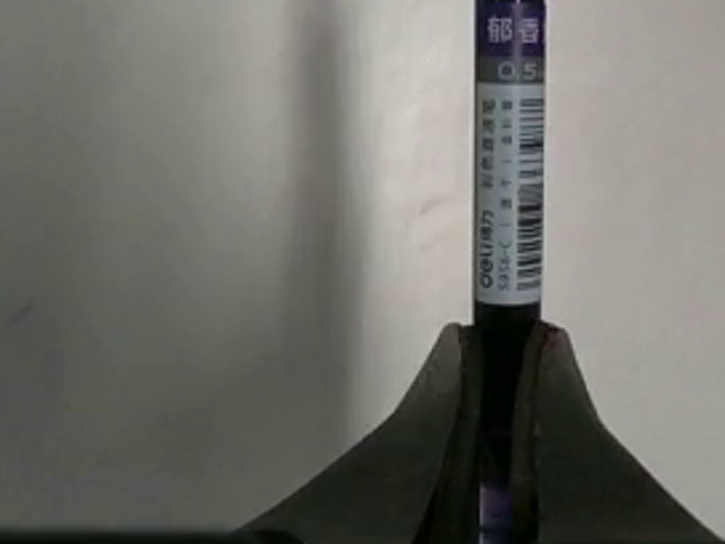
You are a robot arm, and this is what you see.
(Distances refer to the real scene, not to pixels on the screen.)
- Give an estimate of the distance between the spot at (x=350, y=422) and the spot at (x=105, y=118). Answer in a sentence.
- The 3D distance between the spot at (x=350, y=422) and the spot at (x=105, y=118) comes to 8.2cm.
- How far is the spot at (x=350, y=422) from where the picture was taken? Answer in a sentence.
- Along the camera's viewing axis, the spot at (x=350, y=422) is 23.5cm out.
- Are the camera and the spot at (x=654, y=46) more than 10cm apart? (yes/no)
- yes
- I want to know how far the spot at (x=267, y=257) is from the camera. Answer in a sentence.
- The distance from the camera to the spot at (x=267, y=257) comes out to 22.8cm.
